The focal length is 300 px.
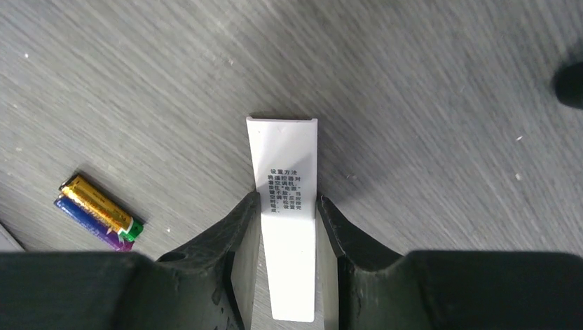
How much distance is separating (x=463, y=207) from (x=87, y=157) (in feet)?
0.602

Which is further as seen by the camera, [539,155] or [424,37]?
[539,155]

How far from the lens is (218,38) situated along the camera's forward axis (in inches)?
4.29

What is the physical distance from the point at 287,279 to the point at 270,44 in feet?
0.449

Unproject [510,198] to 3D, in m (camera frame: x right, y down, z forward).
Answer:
(0.107, 0.016, 0.146)

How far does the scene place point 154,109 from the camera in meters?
0.126

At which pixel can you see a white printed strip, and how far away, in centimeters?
(282, 146), 12.9 centimeters

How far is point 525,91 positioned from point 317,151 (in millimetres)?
85

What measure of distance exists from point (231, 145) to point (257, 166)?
0.015 m

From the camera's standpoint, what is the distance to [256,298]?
7.97 inches

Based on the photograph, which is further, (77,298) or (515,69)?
(515,69)

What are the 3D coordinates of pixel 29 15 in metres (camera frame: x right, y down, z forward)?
(-0.093, -0.053, 0.107)

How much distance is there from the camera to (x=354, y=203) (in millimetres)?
151

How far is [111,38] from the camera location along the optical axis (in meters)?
0.111

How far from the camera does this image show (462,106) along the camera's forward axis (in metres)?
0.120

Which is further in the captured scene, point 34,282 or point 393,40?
point 393,40

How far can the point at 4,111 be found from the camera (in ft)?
0.424

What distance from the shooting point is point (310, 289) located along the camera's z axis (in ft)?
0.620
